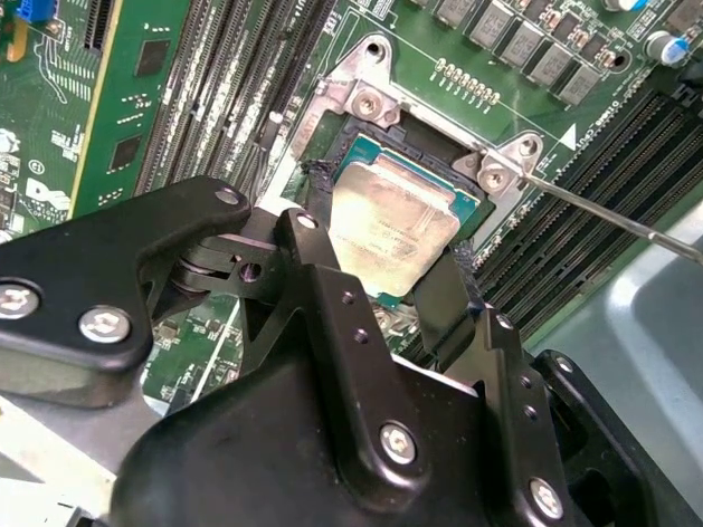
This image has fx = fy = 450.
Checking: how far is the spot at x=513, y=47 from the spot at x=183, y=121?
[a] 66mm [b] 143mm [c] 211mm [d] 97mm
Answer: [d] 97mm
how far between the spot at x=50, y=118 and the spot at x=599, y=65
[a] 96mm [b] 167mm
Answer: [b] 167mm
Is the spot at x=50, y=118 or the spot at x=513, y=47 the nearer one?
[a] the spot at x=513, y=47 [b] the spot at x=50, y=118
Answer: [a] the spot at x=513, y=47
I'd like the distance from the camera to the spot at x=599, y=65.
[a] 124mm [b] 58mm
Answer: [a] 124mm
How far away does the spot at x=183, y=121 sit from the point where this was shot?
[a] 44mm [b] 134mm [c] 77mm [d] 234mm
Answer: [b] 134mm
I need to know: is the spot at x=231, y=250 over 200mm from the camera?
[a] Yes [b] No
Answer: [b] No
The spot at x=66, y=172 is how far from the camera?
[a] 319mm [b] 70mm [c] 150mm
Answer: [c] 150mm
From where this photo was taken, how far away is the spot at x=532, y=189?
[a] 477mm [b] 862mm [c] 264mm [d] 146mm
Answer: [d] 146mm
